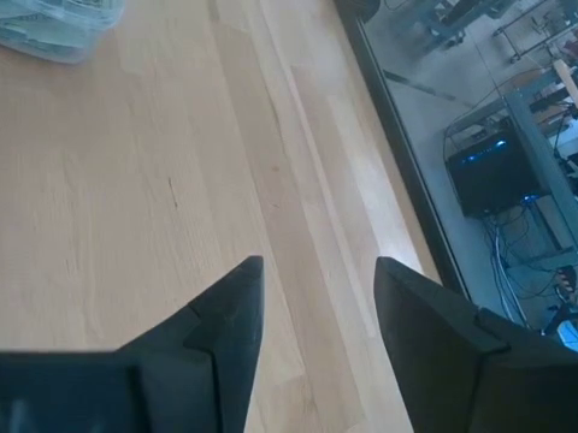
* **foreground pick, the cup at pixel (45, 24) vs point (497, 89):** The cup at pixel (45, 24)
* **deeper of point (355, 21) and point (141, 241):** Point (355, 21)
* **camera-to-point (500, 144) distance:** 283.1 centimeters
* **measured distance the cup at pixel (45, 24) to point (55, 168):** 8.0 centimeters
* **point (361, 73) or point (55, 168) in front:** Point (55, 168)
* **point (571, 93) camera depth:** 263.8 centimeters
* **point-to-point distance point (571, 93)–point (361, 73):** 283.0 centimeters
* **Euclidean point (141, 241)–point (500, 144):** 309.6 centimeters
